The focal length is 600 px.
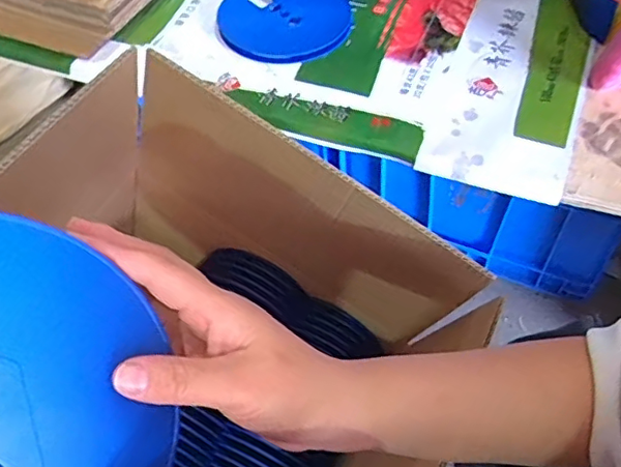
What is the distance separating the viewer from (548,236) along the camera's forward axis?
0.95m

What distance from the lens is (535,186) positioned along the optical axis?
2.091 ft

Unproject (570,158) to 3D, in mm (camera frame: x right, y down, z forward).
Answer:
(289, -83, 651)

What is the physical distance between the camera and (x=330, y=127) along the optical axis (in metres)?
0.70

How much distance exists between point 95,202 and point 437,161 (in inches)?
18.41

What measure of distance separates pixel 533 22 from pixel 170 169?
521 mm

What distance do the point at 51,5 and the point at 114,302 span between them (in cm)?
66.1

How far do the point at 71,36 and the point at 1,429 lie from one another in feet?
2.32

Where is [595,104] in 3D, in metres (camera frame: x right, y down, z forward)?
(0.341, -0.155, 0.701)

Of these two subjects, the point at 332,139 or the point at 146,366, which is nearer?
the point at 146,366

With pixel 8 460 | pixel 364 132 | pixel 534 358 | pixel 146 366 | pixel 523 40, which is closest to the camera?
pixel 8 460

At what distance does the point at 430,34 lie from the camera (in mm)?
796

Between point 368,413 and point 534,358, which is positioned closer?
point 368,413

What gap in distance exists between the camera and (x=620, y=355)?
0.34 m

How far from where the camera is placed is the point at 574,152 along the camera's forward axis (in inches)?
25.93

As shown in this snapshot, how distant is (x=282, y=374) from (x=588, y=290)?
87.9 cm

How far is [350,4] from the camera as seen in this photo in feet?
2.79

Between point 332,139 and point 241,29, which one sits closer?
point 332,139

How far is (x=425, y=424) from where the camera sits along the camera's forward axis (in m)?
0.31

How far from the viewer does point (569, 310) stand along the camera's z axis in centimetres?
102.6

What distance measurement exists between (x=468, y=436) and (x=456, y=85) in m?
0.52

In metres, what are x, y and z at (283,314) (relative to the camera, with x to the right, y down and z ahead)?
(-0.035, 0.106, 0.785)

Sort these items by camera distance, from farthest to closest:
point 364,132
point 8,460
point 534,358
point 364,132 > point 534,358 > point 8,460
